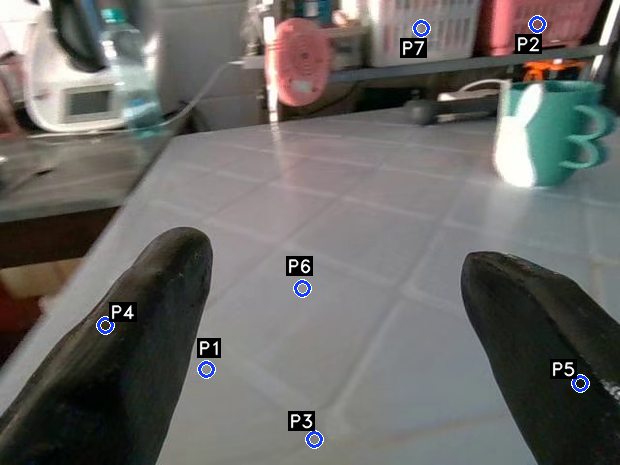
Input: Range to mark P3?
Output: 6.6 inches
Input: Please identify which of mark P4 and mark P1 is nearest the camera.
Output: Mark P4
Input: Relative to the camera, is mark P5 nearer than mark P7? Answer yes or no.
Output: Yes
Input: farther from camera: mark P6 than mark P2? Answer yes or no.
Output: No
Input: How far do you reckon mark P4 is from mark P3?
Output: 5.3 inches
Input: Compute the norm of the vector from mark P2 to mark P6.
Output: 33.9 inches
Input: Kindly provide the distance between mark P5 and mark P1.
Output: 7.3 inches
